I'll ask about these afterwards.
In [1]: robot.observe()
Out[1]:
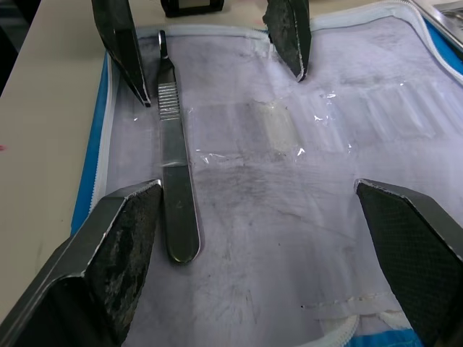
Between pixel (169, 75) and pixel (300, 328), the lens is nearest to pixel (300, 328).
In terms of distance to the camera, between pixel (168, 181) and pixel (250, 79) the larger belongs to pixel (250, 79).
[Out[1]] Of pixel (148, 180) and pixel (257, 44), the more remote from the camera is pixel (257, 44).
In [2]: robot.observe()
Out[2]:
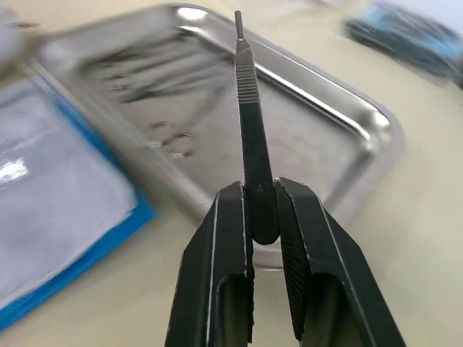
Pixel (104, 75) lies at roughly 281 millimeters from the camera.
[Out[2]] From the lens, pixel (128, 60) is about 303 millimeters away.
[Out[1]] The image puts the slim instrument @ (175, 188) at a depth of 107 millimeters.
